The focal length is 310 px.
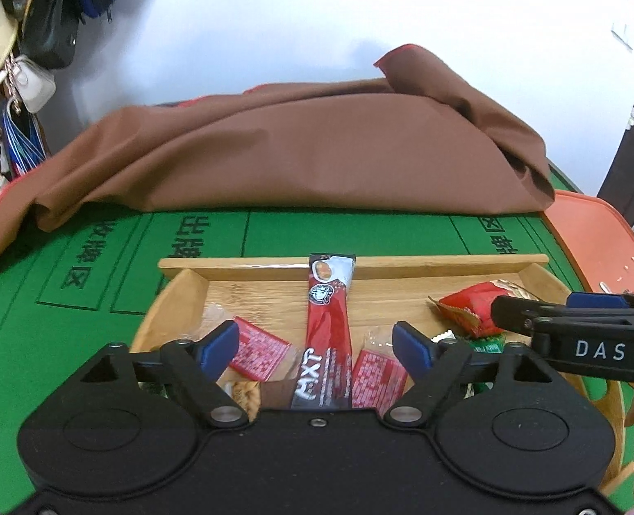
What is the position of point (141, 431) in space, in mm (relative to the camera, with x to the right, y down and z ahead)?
(-37, 36, 48)

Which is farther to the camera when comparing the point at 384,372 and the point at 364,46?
the point at 364,46

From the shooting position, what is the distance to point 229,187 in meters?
0.308

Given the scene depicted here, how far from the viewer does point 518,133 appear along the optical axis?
1.331 ft

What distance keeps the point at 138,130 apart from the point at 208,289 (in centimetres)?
20.7

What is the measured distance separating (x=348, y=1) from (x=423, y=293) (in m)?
0.727

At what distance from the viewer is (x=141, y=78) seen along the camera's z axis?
2.123 ft

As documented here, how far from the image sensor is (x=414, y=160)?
13.59 inches

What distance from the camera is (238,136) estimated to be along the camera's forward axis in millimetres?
297

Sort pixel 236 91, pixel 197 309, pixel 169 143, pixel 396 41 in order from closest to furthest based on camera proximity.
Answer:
pixel 197 309
pixel 169 143
pixel 396 41
pixel 236 91

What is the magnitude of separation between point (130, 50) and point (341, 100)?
27.42 inches

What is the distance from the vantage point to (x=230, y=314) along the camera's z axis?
8.71 inches

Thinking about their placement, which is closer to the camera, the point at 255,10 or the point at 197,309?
the point at 197,309

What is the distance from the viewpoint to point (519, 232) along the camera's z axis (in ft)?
1.099

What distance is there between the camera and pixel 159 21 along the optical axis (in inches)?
21.15

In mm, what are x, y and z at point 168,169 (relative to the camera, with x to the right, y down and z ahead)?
(-160, -95, 293)

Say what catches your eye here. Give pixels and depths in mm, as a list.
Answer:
- wooden tray (176, 305): 206 mm
- red stick sachet (326, 316): 192 mm
